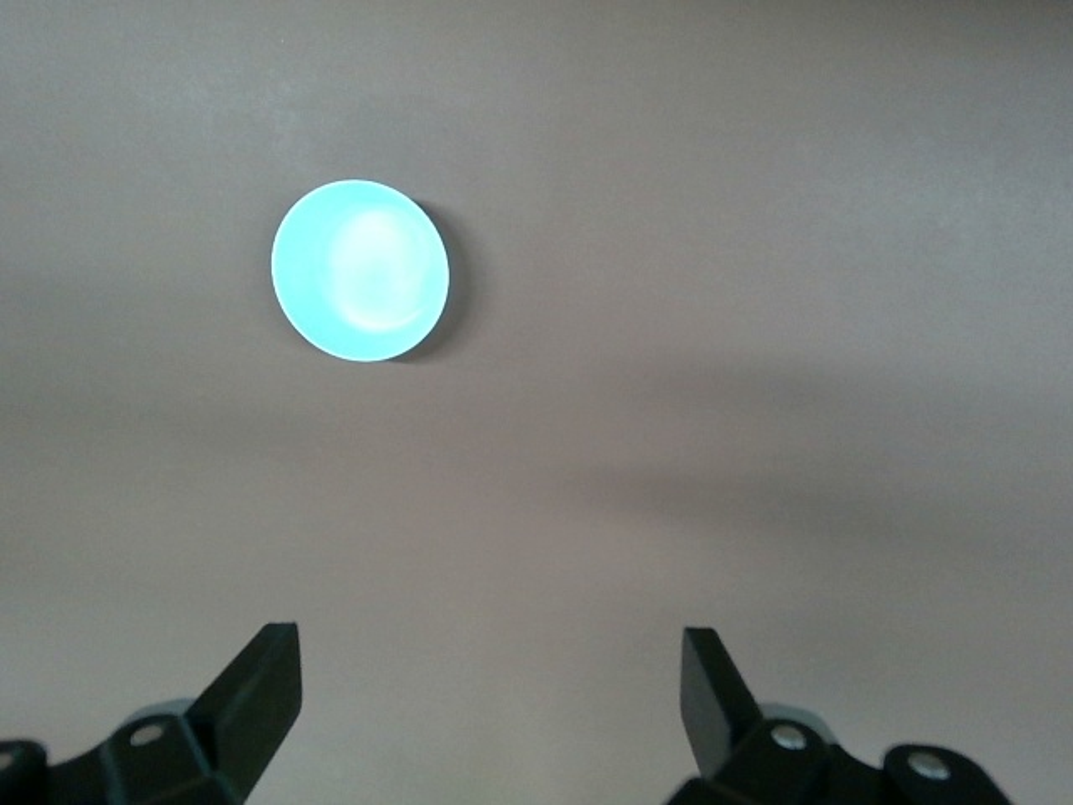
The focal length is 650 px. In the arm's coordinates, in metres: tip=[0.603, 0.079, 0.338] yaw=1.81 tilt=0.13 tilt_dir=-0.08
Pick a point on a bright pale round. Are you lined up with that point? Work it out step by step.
Bright pale round: at (359, 259)
Spot straight below the gripper: (539, 379)
Offset right in the picture ≈ -0.128 m
Offset up in the picture ≈ 0.091 m
Picture right, in the arm's axes = (cos(yaw), sin(yaw)) = (cos(1.81), sin(1.81)) = (-0.237, 0.972)
Picture up, in the arm's axes = (-sin(yaw), cos(yaw)) = (-0.972, -0.237)
Move = offset right × picture right + offset up × picture up = -0.128 × (-0.237, 0.972) + 0.091 × (-0.972, -0.237) = (-0.058, -0.146) m
Target = tip + move = (0.603, 0.079) + (-0.058, -0.146) = (0.545, -0.067) m
Length of the move = √((-0.058)² + (-0.146)²) = 0.157 m
Lined up (within 0.02 m)? 0.157 ≥ 0.02, so no
